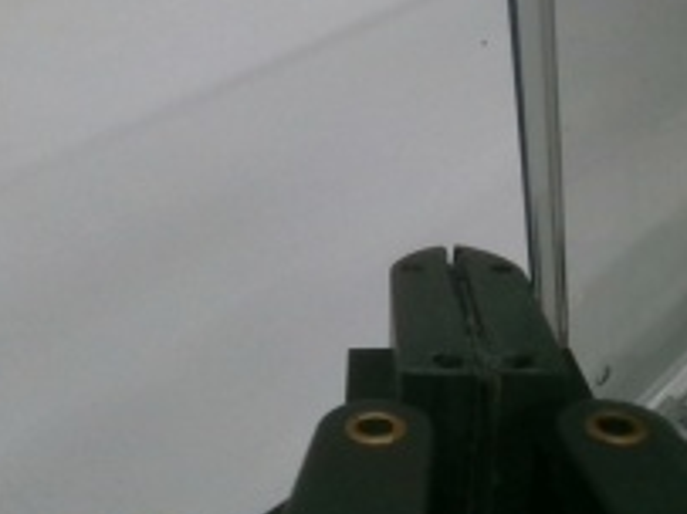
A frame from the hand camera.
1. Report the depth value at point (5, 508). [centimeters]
15 centimeters
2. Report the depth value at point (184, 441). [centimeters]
17 centimeters
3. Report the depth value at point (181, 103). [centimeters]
24 centimeters
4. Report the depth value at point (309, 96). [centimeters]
24 centimeters
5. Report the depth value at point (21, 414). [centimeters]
17 centimeters
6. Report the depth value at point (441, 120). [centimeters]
24 centimeters
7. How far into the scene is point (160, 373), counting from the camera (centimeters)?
18 centimeters
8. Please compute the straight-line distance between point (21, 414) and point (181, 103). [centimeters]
11 centimeters
